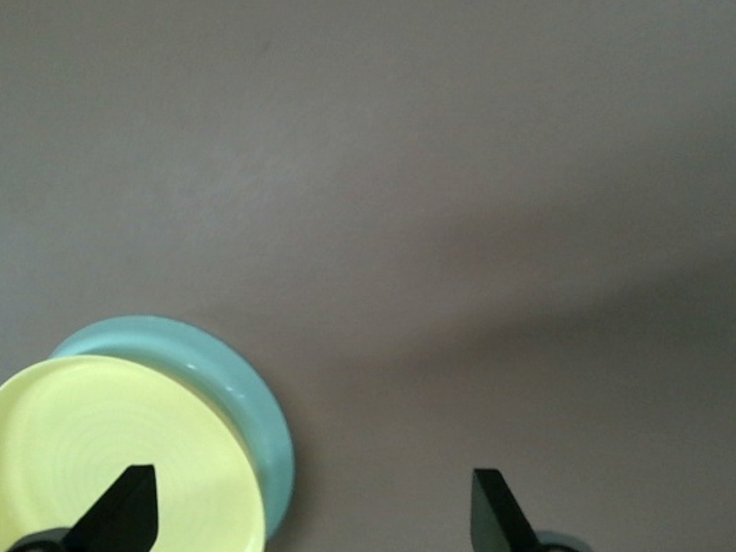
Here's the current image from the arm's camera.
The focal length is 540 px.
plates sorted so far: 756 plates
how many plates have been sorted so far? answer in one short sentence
756 plates have been sorted so far.
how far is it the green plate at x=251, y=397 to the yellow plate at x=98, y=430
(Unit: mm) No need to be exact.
91
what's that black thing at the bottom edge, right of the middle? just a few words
a gripper finger
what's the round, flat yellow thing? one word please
plate
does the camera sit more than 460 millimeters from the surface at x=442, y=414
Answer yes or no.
no
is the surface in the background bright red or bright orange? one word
grey
